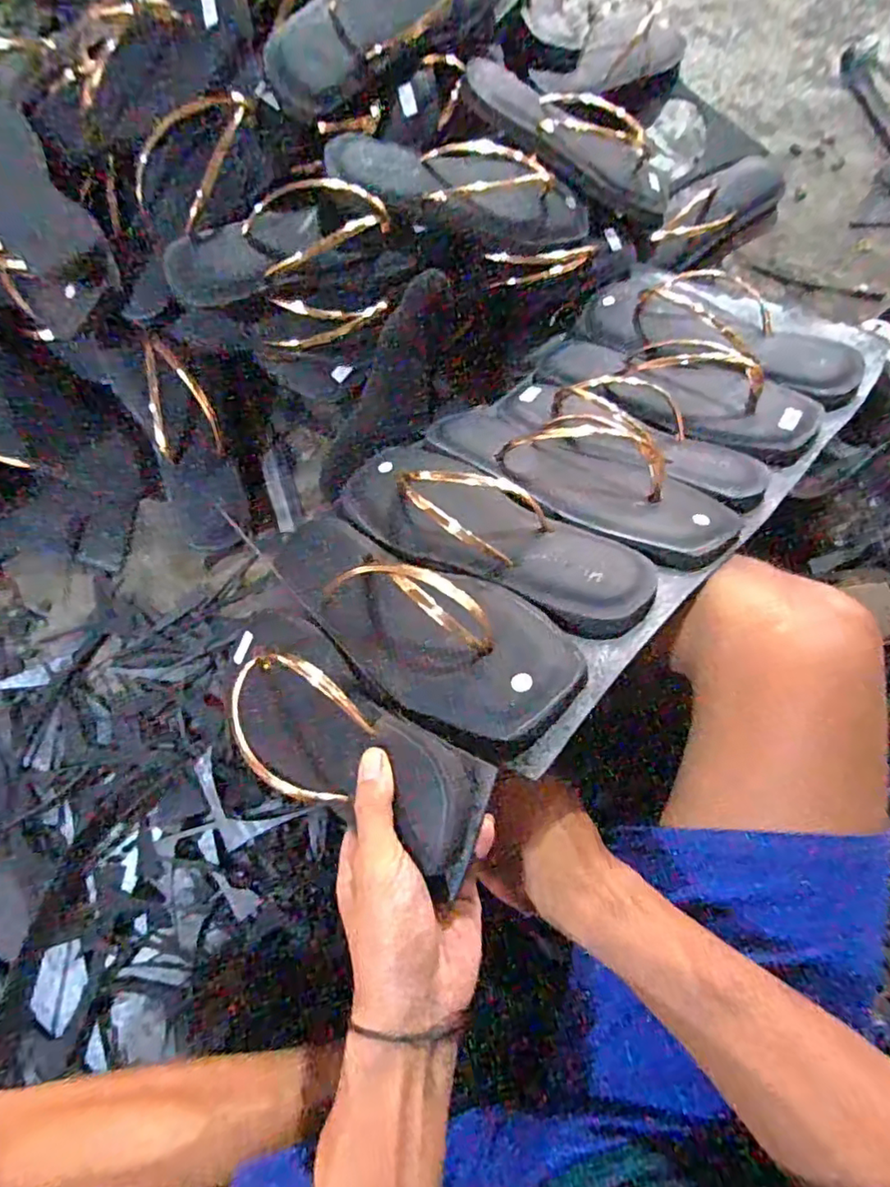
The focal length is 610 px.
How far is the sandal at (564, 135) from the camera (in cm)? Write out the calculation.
Opposite edges: (462, 81), (667, 208)
Real size: about 24.8 cm
Size in the image = sqrt((667 - 462)^2 + (208 - 81)^2) = 241 px
Distance from the camera = focal length * real size / size in the image = 610 * 24.8 / 241 = 62.8 cm
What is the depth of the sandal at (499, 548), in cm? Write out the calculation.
Opposite edges: (353, 475), (651, 608)
Real size: about 23.0 cm
Size in the image = sqrt((651 - 353)^2 + (608 - 475)^2) = 326 px
Distance from the camera = focal length * real size / size in the image = 610 * 23.0 / 326 = 43.0 cm
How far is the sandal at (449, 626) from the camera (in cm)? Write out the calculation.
Opposite edges: (285, 540), (563, 714)
Real size: about 22.4 cm
Size in the image = sqrt((563 - 285)^2 + (714 - 540)^2) = 328 px
Distance from the camera = focal length * real size / size in the image = 610 * 22.4 / 328 = 41.7 cm
